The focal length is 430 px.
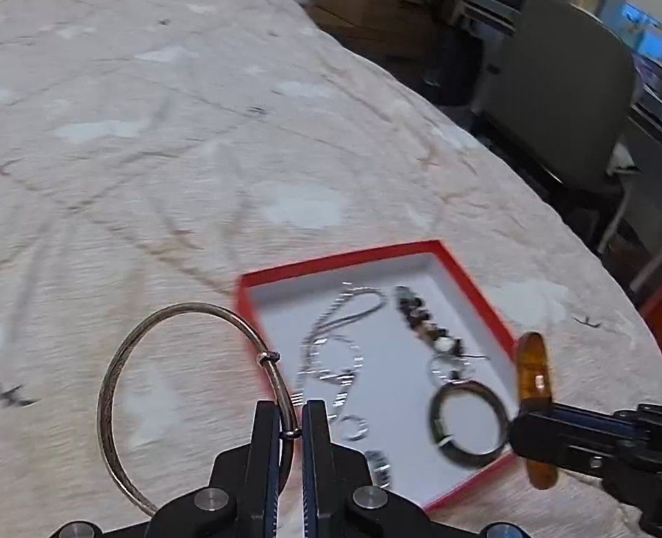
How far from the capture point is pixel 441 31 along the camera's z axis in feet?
5.06

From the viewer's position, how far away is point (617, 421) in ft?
0.48

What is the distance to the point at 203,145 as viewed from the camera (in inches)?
19.33

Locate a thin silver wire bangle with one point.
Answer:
(146, 379)

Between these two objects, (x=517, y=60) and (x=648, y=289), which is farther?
(x=648, y=289)

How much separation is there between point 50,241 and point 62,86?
14.85 inches

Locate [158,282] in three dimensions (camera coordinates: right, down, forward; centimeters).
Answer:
(-13.6, 1.0, 32.6)

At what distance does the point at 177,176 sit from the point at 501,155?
1.02 m

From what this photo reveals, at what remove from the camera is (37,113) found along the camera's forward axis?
46.8 cm

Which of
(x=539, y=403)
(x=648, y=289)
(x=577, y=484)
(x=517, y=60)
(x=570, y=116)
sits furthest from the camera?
(x=648, y=289)

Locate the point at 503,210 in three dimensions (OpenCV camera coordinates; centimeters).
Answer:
(22.5, -7.8, 53.3)

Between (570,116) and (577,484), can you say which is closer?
(577,484)

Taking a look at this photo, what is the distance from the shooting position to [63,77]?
21.96 inches

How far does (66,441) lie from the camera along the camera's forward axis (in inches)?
8.67

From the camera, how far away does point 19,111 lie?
46.2cm

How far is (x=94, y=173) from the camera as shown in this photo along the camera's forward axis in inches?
15.84

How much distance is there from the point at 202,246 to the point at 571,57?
1011 mm

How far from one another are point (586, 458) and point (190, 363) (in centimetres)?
25.2
